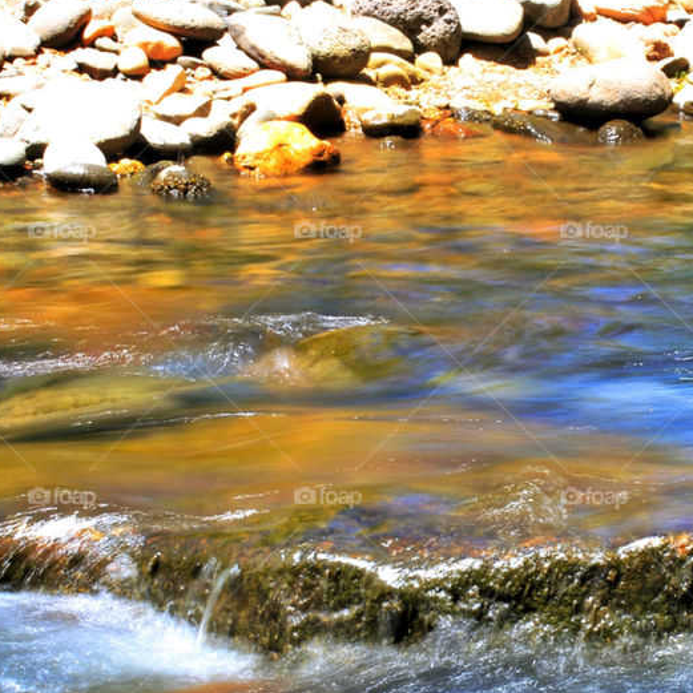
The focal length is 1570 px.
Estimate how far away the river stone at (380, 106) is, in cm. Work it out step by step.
Endpoints: (327, 90), (423, 116)
Actual size ≈ 43.3 cm
Size in pixels = sqrt((423 - 327)^2 + (116 - 90)^2) = 99 px
Distance from the camera = focal length * actual size / size in pixels = 1570 * 43.3 / 99 = 686.7 cm
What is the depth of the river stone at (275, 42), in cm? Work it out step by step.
Endpoints: (233, 16), (311, 75)
Actual size ≈ 43.2 cm
Size in pixels = sqrt((311 - 233)^2 + (75 - 16)^2) = 98 px
Distance from the camera = focal length * actual size / size in pixels = 1570 * 43.2 / 98 = 692.1 cm
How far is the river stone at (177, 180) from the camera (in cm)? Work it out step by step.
Endpoints: (149, 182), (212, 185)
Actual size ≈ 23.9 cm
Size in pixels = sqrt((212 - 149)^2 + (185 - 182)^2) = 63 px
Distance from the camera = focal length * actual size / size in pixels = 1570 * 23.9 / 63 = 595.6 cm
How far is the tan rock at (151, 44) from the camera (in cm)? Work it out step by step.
Endpoints: (125, 31), (180, 55)
Actual size ≈ 25.8 cm
Size in pixels = sqrt((180 - 125)^2 + (55 - 31)^2) = 60 px
Distance from the camera = focal length * actual size / size in pixels = 1570 * 25.8 / 60 = 675.1 cm
